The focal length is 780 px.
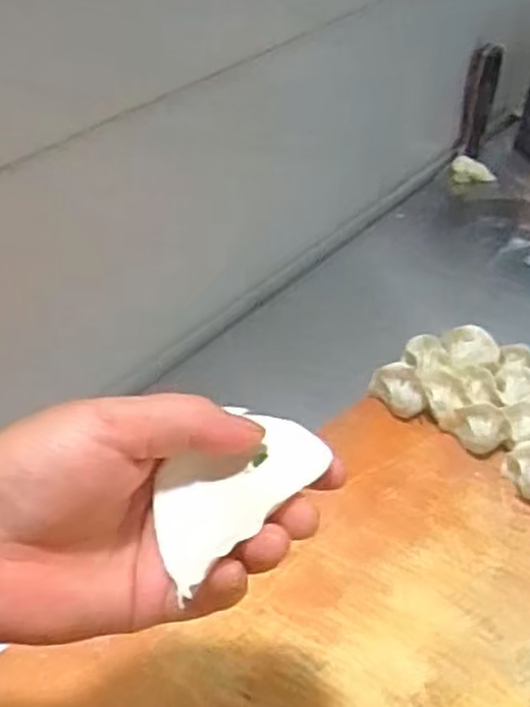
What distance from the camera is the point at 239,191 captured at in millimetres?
616

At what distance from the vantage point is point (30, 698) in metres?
0.422

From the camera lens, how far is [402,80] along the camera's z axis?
728 millimetres

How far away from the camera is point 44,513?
0.261 meters

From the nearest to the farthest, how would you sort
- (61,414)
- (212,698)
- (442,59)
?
1. (61,414)
2. (212,698)
3. (442,59)

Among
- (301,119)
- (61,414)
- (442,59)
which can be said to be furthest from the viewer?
(442,59)

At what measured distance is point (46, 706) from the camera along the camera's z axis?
41.9cm

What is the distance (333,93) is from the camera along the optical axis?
64.9cm

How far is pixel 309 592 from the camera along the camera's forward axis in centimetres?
47.0

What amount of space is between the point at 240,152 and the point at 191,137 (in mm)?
59

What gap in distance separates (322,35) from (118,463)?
0.435 meters

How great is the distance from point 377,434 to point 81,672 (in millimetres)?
254

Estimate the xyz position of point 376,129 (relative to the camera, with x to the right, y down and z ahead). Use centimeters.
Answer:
(10.4, -20.5, 73.4)

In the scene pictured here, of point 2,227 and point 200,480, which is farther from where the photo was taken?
point 2,227

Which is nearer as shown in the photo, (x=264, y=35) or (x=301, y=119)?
(x=264, y=35)

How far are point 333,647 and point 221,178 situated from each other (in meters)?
0.343

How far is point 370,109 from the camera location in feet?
2.330

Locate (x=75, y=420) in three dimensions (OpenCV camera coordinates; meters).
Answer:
(-0.064, 0.023, 0.271)

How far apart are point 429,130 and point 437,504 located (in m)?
0.435

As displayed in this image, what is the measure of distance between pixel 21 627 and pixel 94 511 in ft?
0.150

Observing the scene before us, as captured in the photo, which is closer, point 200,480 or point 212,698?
point 200,480

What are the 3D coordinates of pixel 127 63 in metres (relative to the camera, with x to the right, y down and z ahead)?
(-0.076, -0.163, 0.468)

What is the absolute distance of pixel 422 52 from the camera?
2.391 feet
